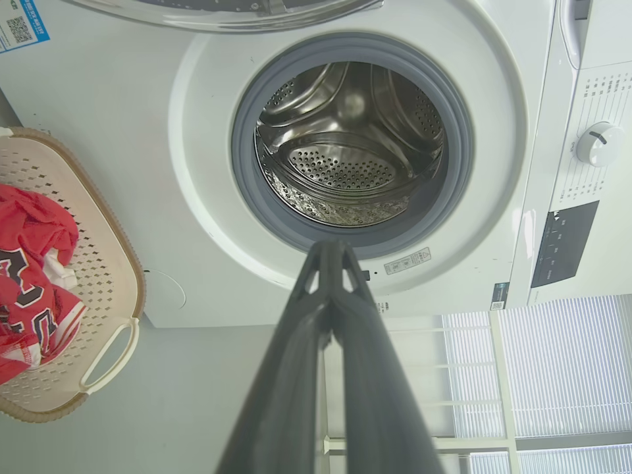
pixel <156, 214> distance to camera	53 cm
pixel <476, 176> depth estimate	44 cm
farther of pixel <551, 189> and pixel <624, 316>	Pixel <624, 316>
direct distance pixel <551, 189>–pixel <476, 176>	11 cm
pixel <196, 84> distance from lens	42 cm
